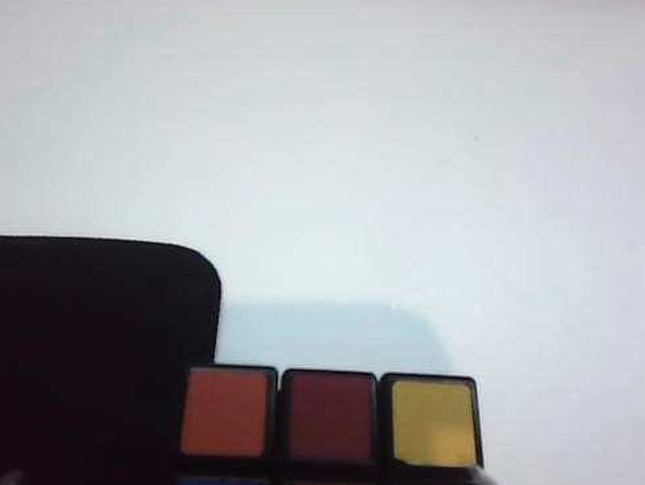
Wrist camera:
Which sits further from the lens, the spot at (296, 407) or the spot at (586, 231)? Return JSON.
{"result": "spot at (586, 231)"}
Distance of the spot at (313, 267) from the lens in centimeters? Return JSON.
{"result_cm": 18.6}
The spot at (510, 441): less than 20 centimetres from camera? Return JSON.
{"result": true}
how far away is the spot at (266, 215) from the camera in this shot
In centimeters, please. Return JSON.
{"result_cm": 19.3}
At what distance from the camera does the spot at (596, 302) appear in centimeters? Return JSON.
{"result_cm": 18.7}
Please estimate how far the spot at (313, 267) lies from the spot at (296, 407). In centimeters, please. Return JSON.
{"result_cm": 7.8}
